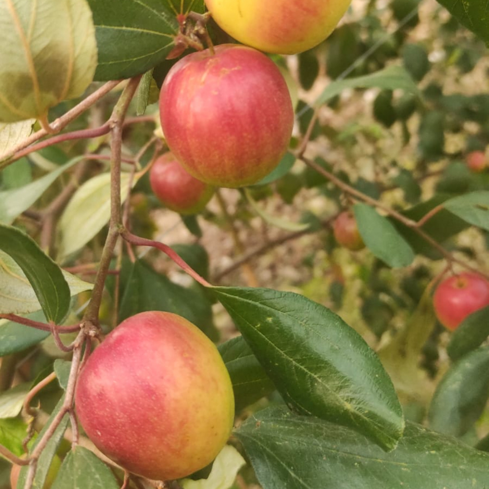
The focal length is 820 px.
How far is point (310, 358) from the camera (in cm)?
17.6
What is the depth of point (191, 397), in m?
0.174
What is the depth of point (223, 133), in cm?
17.5
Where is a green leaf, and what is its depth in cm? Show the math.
Position in the image: (316, 360)
Endpoints: (213, 287), (401, 433)
Apparent span = sqrt((401 - 213)^2 + (433 - 287)^2) = 238 px
Real span ≈ 5.1 cm
Depth = focal length * real span / apparent span = 820 * 5.1 / 238 = 17.6 cm
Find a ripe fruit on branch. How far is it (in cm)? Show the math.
Position in the image: (157, 396)
Endpoints: (130, 317), (183, 475)
Apparent span = sqrt((183 - 130)^2 + (475 - 317)^2) = 167 px
Real span ≈ 3.6 cm
Depth = focal length * real span / apparent span = 820 * 3.6 / 167 = 17.7 cm
